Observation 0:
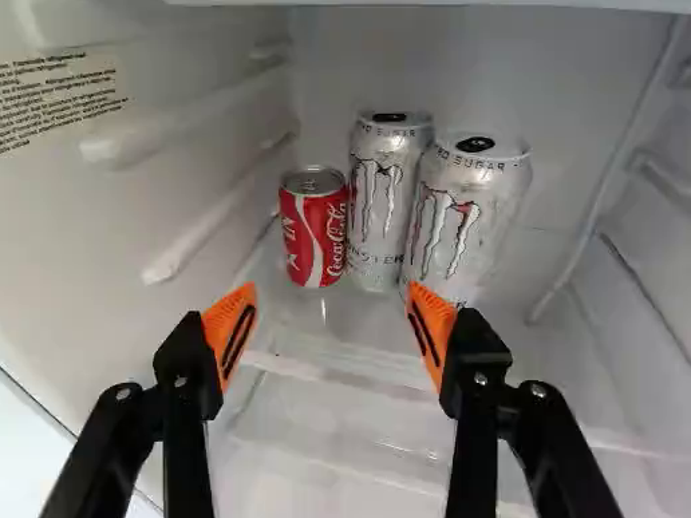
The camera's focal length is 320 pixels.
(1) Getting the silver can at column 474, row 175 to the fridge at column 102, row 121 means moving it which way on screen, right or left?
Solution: Left.
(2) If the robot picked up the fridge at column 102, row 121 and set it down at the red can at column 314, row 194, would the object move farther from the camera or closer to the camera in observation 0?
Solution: Farther.
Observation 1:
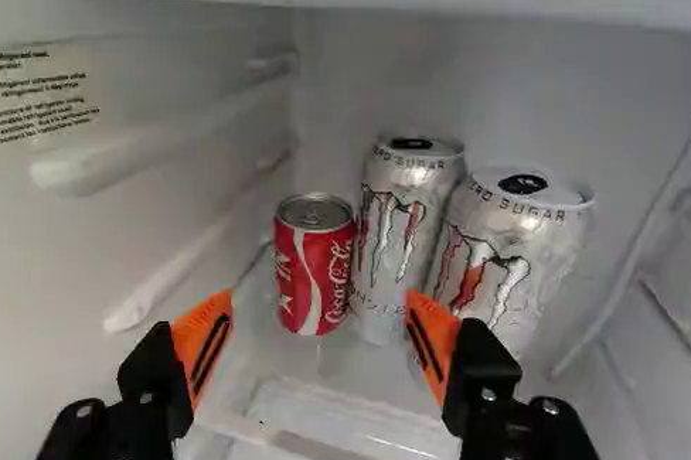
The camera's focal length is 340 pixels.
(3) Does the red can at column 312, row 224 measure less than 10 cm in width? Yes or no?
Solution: Yes.
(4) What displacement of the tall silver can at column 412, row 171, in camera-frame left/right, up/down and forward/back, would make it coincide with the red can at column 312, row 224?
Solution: Left by 5.7 cm, down by 2.8 cm, forward by 3.4 cm.
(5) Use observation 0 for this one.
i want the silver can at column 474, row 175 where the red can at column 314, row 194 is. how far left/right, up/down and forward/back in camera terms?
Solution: Left by 9.5 cm, down by 0.2 cm, forward by 6.5 cm.
